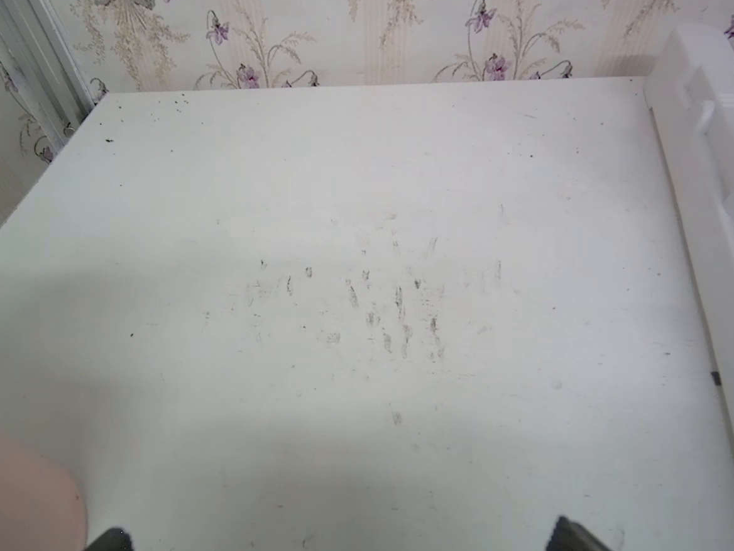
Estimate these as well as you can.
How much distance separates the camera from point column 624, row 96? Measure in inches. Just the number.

14.3

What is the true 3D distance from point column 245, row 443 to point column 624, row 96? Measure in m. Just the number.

0.377

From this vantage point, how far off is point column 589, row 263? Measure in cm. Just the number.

24.6

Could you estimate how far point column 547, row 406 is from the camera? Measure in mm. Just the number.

192

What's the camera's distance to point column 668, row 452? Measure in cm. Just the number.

17.8

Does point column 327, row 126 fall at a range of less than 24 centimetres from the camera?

no

